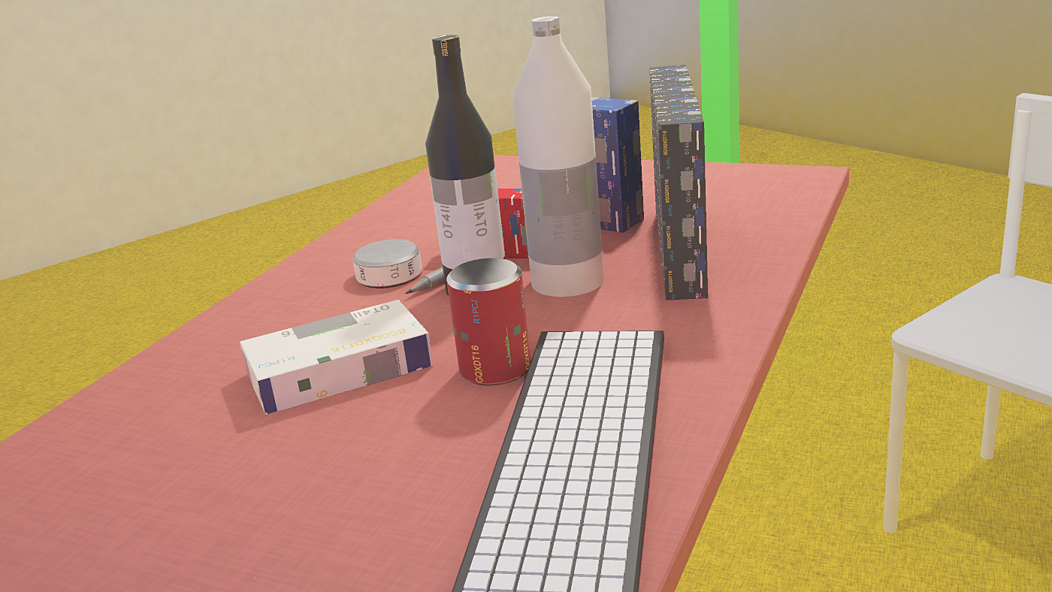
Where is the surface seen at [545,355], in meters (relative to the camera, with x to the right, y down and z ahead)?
(0.019, 0.060, 1.015)

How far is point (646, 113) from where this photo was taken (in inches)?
213.77

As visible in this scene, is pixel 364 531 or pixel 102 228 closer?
pixel 364 531

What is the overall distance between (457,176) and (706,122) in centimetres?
177.4

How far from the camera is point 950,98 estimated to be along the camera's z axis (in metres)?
4.121

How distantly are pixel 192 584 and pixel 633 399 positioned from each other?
40.3cm

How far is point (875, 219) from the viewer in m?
3.746

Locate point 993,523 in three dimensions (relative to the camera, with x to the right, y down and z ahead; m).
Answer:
(0.987, 0.481, 2.135)

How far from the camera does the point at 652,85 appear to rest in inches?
48.31

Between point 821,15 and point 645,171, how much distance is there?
10.780 feet

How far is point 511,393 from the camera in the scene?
98.7 centimetres

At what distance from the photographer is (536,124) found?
110.0cm

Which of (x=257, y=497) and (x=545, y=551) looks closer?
(x=545, y=551)

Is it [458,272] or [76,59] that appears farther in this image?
[76,59]

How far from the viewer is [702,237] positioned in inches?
43.69

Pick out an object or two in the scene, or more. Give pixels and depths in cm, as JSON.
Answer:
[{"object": "bottle", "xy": [557, 167], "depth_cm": 111.6}]

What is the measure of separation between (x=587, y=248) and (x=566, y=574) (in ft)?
1.701

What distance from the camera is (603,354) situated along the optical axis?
1006 mm
